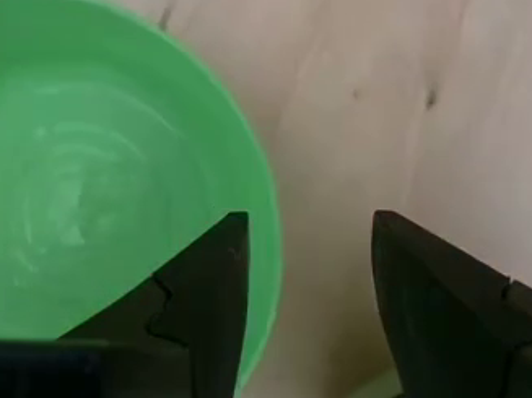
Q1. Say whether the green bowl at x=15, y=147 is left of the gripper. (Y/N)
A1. Y

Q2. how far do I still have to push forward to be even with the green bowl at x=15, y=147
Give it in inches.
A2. Approximately 2.2 inches.

